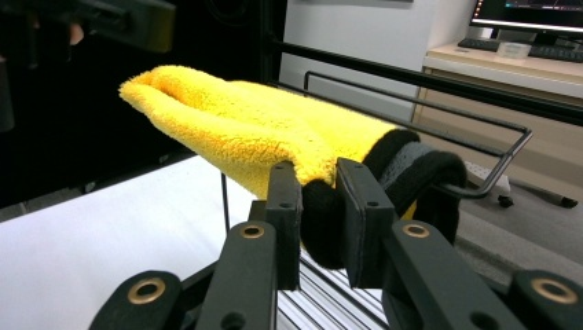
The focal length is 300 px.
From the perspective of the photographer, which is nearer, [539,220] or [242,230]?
[242,230]

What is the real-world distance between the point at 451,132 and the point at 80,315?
139.3cm

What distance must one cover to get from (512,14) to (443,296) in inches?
68.67

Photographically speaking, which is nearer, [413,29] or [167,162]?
[413,29]

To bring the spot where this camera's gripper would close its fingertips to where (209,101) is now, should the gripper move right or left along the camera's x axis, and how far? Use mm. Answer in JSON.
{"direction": "left", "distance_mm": 54}

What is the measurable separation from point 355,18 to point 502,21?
2.193 ft

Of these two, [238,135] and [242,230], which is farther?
[238,135]

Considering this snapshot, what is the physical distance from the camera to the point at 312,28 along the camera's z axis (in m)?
1.576

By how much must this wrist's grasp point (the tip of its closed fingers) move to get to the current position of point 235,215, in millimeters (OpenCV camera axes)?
(-101, 78, 390)

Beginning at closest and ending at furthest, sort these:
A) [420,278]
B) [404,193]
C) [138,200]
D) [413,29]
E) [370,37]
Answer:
1. [420,278]
2. [404,193]
3. [138,200]
4. [413,29]
5. [370,37]

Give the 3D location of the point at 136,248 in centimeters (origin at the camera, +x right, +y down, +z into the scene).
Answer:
(-22.5, 12.2, 43.3)

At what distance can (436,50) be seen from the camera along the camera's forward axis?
1241 millimetres

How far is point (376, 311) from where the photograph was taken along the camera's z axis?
0.362 m

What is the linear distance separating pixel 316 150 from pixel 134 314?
7.4cm

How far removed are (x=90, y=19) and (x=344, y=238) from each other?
0.165 metres

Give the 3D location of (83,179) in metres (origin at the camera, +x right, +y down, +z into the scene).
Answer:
(-1.038, 0.074, 1.482)

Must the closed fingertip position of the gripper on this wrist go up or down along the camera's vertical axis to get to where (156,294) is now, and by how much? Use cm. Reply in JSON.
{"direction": "down", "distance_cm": 1.7}

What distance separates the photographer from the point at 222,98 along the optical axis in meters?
0.164

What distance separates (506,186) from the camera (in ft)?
5.020

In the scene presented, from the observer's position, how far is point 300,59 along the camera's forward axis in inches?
62.07

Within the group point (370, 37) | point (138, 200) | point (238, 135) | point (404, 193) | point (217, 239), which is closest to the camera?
point (404, 193)

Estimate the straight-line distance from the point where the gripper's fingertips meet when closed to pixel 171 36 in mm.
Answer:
123

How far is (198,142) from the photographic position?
0.154m

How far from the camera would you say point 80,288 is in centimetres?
37.4

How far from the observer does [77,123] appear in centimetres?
136.4

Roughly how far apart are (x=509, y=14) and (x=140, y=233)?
1.690 m

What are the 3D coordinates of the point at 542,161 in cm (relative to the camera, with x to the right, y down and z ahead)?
(94.5, -1.2, 111.4)
